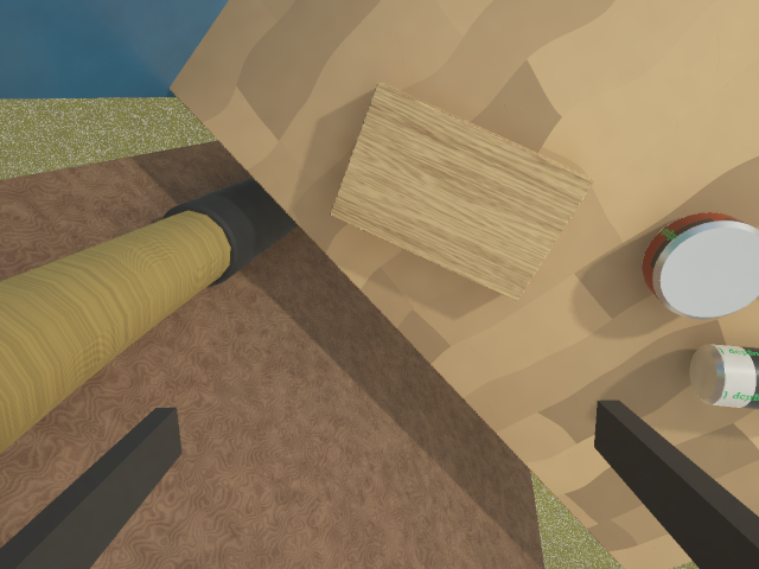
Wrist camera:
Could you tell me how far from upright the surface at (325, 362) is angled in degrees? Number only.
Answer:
0
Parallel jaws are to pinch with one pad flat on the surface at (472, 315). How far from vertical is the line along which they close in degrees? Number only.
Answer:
0
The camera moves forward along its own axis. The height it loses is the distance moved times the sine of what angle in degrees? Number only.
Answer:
64
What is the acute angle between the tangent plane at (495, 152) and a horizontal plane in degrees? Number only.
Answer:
0
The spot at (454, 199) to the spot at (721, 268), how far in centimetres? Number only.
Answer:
21.6
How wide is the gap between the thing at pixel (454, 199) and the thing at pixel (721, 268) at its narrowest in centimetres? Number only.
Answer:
7.7
